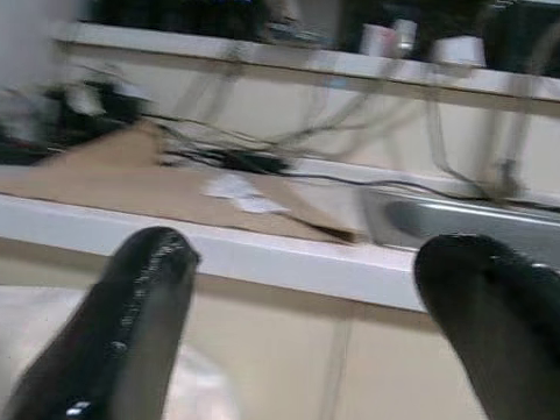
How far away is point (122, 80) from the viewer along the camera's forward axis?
0.934 m

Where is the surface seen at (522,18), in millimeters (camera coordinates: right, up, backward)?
(429, 340, -852)

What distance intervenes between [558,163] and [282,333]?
690 mm

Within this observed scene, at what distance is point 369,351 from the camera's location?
0.423 m

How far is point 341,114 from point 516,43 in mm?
330

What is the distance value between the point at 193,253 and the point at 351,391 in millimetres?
377

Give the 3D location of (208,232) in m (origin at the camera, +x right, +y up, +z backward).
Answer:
(-0.066, -0.021, -0.435)

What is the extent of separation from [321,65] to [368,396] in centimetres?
62.1

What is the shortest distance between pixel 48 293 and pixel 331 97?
2.084ft

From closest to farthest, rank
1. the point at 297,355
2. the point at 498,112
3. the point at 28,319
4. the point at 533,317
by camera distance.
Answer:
1. the point at 533,317
2. the point at 28,319
3. the point at 297,355
4. the point at 498,112

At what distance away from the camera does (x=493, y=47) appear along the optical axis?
34.44 inches

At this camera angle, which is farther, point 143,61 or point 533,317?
point 143,61

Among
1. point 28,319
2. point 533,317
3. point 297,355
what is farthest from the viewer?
point 297,355

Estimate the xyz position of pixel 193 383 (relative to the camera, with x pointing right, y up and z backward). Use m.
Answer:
(-0.073, -0.148, -0.396)

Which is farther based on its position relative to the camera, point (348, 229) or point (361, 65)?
point (361, 65)

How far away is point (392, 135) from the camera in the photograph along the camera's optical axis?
882 millimetres

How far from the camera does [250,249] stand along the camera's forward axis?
0.415 meters

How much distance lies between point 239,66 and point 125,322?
0.883m

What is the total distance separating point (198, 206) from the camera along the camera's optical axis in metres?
0.521

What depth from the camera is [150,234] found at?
0.094m

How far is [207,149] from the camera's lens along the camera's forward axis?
880 millimetres

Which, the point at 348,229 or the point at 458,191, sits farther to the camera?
the point at 458,191

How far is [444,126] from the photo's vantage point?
866 millimetres
